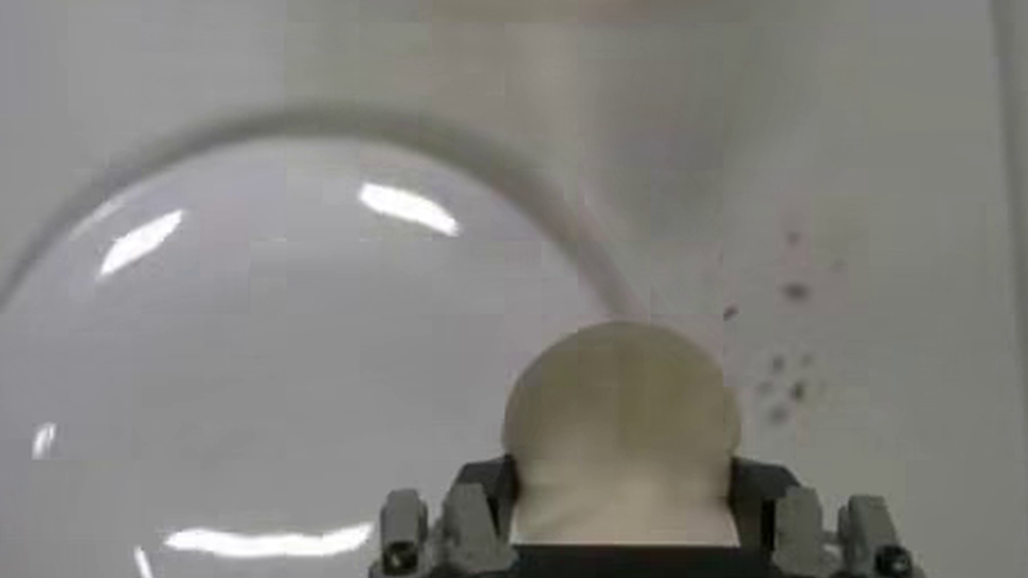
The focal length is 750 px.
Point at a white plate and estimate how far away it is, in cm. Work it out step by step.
Position in the image: (262, 340)
Edges: (16, 284), (369, 521)
Apparent span = √((369 − 16)² + (521 − 284)²) = 425 px
Physical span ≈ 19.8 cm
Depth = focal length × physical span / apparent span = 750 × 19.8 / 425 = 34.9 cm
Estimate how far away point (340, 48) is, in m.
0.390
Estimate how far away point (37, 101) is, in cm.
36.4
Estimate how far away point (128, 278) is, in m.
0.356
